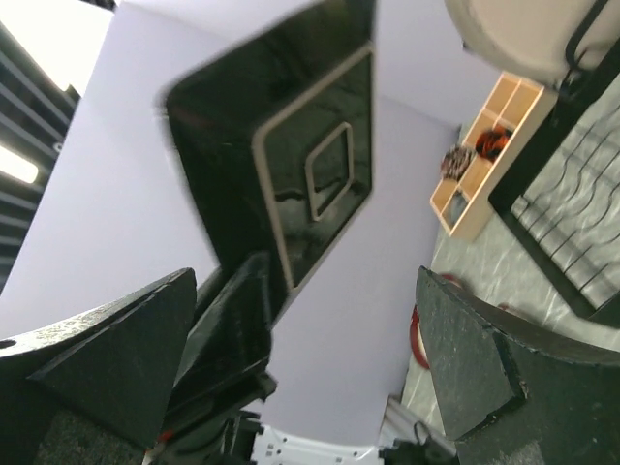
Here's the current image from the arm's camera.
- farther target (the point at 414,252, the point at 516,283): the point at 414,252
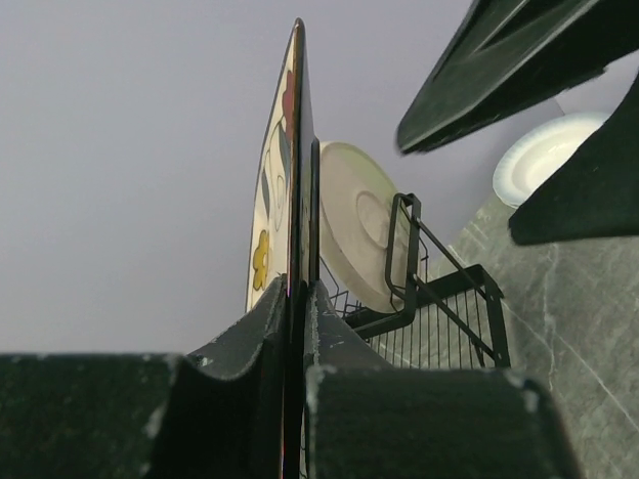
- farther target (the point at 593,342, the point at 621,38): the point at 593,342
